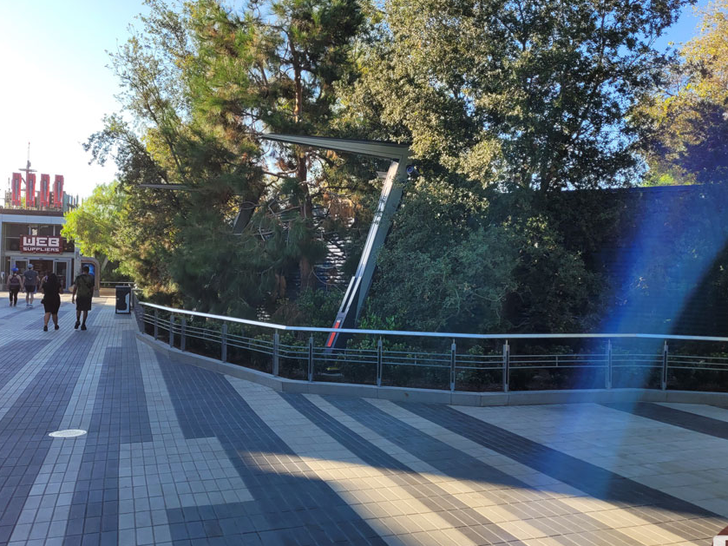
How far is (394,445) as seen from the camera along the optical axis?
5956 mm

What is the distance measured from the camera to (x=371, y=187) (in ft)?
44.4

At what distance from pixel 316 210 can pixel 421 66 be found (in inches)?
222

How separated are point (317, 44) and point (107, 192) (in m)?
38.2

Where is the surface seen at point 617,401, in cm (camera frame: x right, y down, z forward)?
(352, 179, 835)

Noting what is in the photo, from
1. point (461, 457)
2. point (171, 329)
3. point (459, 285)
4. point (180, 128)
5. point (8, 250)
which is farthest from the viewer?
point (8, 250)

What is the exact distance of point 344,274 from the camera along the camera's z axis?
14.3 metres

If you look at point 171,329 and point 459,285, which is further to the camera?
point 171,329

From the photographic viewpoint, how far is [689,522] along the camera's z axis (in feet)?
13.7

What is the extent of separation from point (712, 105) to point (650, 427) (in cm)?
570

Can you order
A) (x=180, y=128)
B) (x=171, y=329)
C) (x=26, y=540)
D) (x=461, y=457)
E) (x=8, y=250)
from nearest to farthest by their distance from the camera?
(x=26, y=540)
(x=461, y=457)
(x=171, y=329)
(x=180, y=128)
(x=8, y=250)

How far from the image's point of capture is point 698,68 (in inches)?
410

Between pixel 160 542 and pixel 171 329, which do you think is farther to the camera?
pixel 171 329

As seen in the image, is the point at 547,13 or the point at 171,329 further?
the point at 171,329

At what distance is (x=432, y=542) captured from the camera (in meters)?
3.76

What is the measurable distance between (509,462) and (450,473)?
0.69 metres

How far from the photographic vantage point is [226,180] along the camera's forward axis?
14.5 m

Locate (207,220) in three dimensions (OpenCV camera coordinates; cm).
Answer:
(-397, -132, 1509)

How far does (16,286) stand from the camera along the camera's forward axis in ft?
82.5

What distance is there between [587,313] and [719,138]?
3.34 m

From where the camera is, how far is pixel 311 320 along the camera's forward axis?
12955 mm

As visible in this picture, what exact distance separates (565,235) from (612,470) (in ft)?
19.0

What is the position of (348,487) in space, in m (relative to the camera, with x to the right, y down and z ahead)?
(-0.12, 1.70, 4.71)
